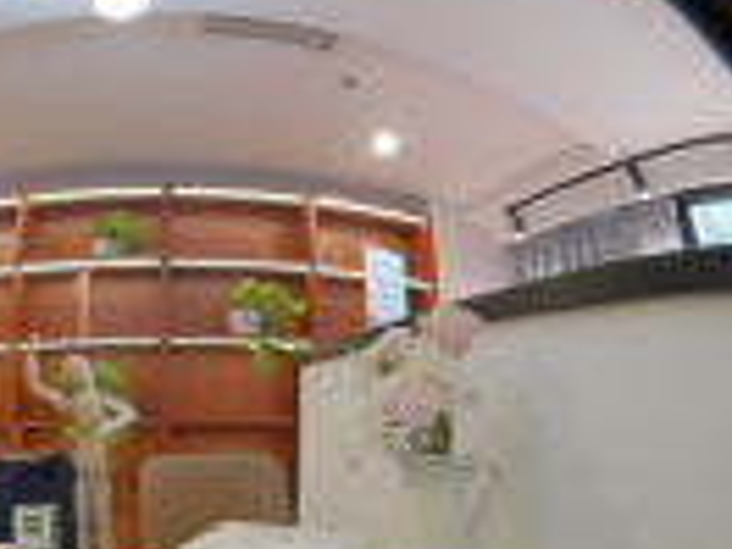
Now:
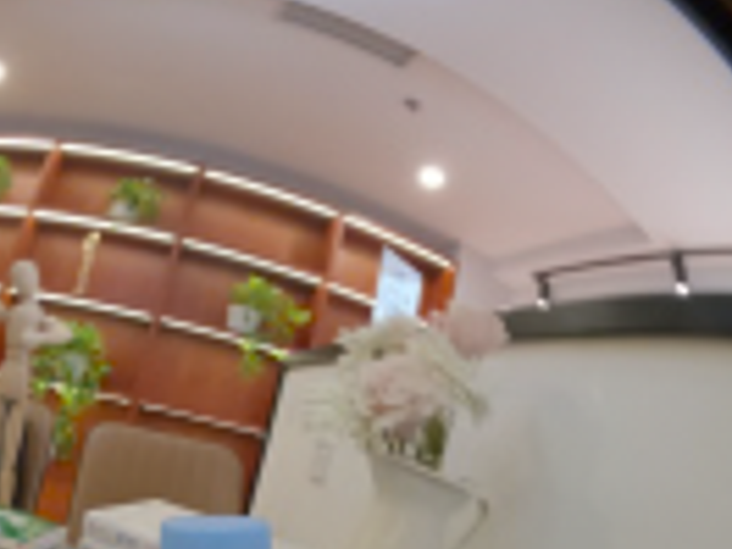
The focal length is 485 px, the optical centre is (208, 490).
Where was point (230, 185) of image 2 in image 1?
[199, 197]
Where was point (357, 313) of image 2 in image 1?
[350, 288]
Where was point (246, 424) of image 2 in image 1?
[271, 416]
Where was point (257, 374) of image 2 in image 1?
[271, 368]
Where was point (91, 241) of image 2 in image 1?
[82, 282]
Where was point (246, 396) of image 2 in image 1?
[266, 391]
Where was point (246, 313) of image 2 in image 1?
[246, 315]
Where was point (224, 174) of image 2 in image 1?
[191, 188]
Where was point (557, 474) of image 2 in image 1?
[546, 431]
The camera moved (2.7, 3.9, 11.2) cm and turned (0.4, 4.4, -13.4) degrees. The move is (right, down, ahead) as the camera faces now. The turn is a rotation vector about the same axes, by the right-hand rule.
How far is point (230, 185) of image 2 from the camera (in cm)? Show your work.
In image 1: (199, 197)
Lens distortion: too large to triangulate
Depth ≈ 214.5 cm
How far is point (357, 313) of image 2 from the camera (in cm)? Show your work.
In image 1: (350, 288)
Lens distortion: too large to triangulate
Depth ≈ 241.3 cm
